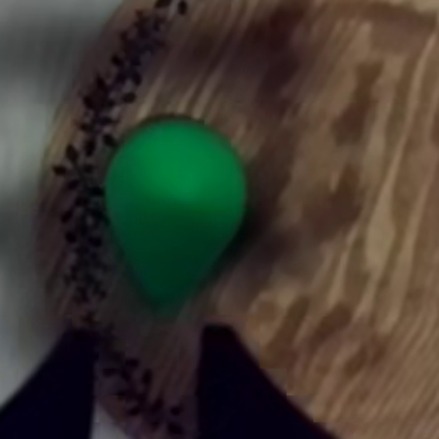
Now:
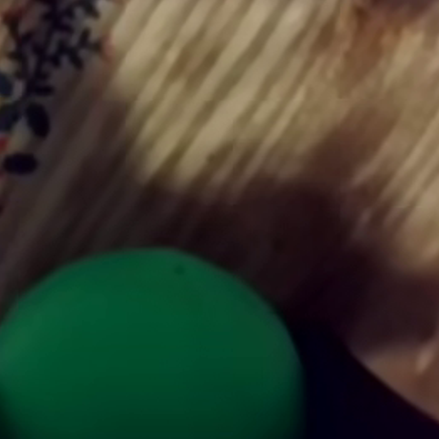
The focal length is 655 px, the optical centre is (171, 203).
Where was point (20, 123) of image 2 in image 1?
[128, 80]
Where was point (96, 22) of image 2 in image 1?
[159, 34]
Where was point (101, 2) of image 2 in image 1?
[160, 26]
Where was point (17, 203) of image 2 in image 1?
[127, 117]
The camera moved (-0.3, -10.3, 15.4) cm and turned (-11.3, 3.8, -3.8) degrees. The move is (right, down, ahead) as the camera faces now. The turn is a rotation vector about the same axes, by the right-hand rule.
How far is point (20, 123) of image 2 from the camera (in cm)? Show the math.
In image 1: (128, 80)
Lens distortion: small
Without the rotation = (128, 80) rotated by (11.3, -3.8, 3.8) degrees = (93, -66)
Shift in y = -66 - 123 = -189 px
Pixels from centre = -66 - 203 = -269 px
Depth = (focal length * move down - pixels from centre * move ahead) / shift = (655 * (-10.3) - (-269) * 15.4) / (-189) = (-6746.5 - (-4142.6)) / (-189) = -2603.9 / (-189) = 13.8 cm
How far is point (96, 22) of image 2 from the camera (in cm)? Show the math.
In image 1: (159, 34)
Lens distortion: too large to triangulate
Estimated depth ≈ 12.8 cm
